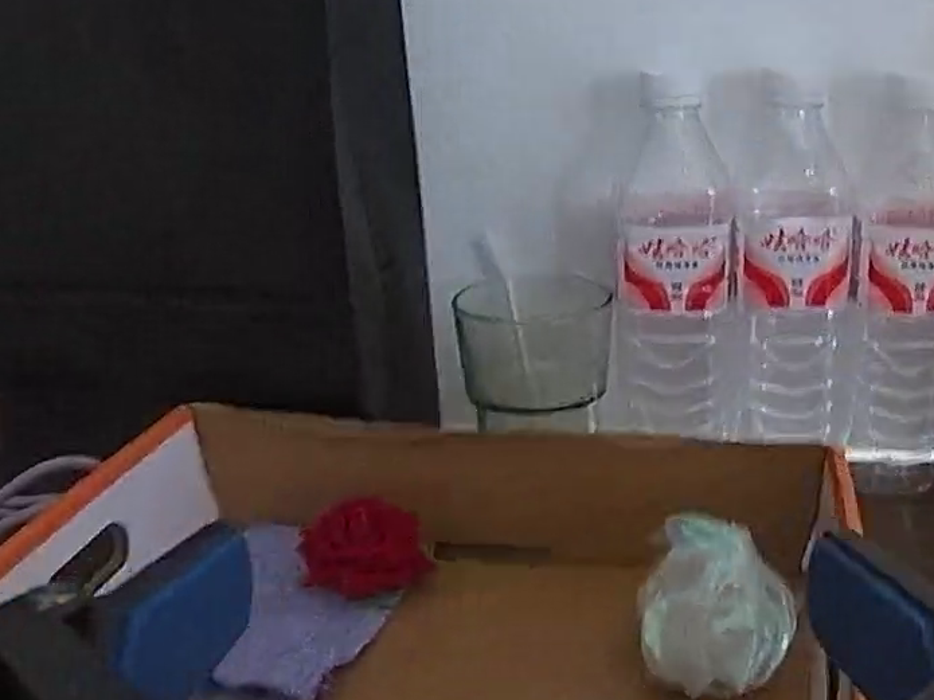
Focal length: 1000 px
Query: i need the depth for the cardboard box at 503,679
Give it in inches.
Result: It's 15.4 in away.
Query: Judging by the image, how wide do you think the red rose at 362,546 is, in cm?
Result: That'd be about 5.5 cm.
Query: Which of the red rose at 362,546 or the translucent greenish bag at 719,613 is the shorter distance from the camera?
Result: The translucent greenish bag.
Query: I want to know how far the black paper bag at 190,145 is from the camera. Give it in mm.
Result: Approximately 474 mm.
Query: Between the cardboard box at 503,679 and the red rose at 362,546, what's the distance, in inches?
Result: Around 3.7 in.
